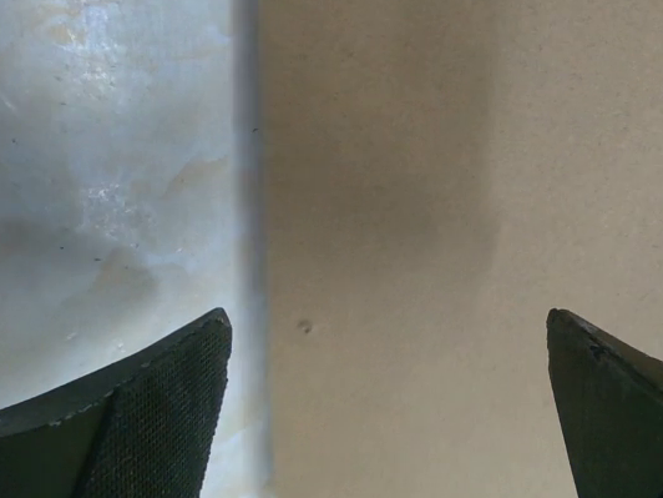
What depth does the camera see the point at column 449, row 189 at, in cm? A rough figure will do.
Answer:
about 15 centimetres
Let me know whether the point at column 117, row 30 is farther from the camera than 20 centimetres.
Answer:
no
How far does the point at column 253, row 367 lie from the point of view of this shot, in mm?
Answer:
about 205 millimetres
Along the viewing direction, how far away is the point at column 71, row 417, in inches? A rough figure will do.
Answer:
about 3 inches
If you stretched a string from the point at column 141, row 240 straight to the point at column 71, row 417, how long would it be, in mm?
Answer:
about 77 millimetres
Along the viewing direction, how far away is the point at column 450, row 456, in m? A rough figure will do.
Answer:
about 0.20 metres
